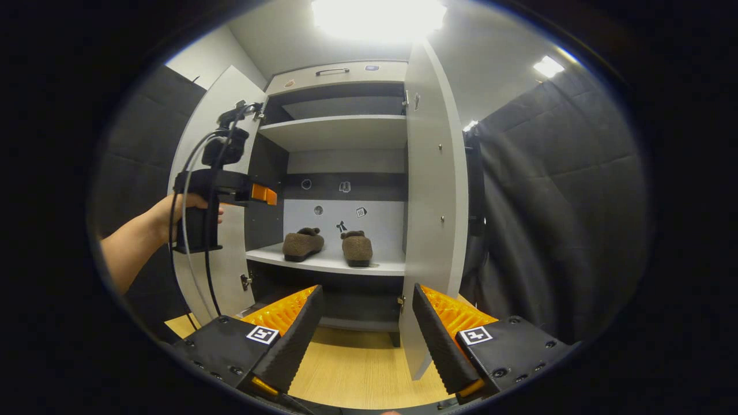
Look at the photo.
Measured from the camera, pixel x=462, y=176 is 18 cm away.
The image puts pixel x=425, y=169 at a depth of 30 cm.
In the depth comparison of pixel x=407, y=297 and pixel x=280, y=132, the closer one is pixel x=407, y=297.
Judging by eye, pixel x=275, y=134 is 53 cm from the camera.
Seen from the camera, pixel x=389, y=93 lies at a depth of 51 cm.
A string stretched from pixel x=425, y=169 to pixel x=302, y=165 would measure 59 cm.
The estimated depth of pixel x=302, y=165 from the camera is 73 cm.
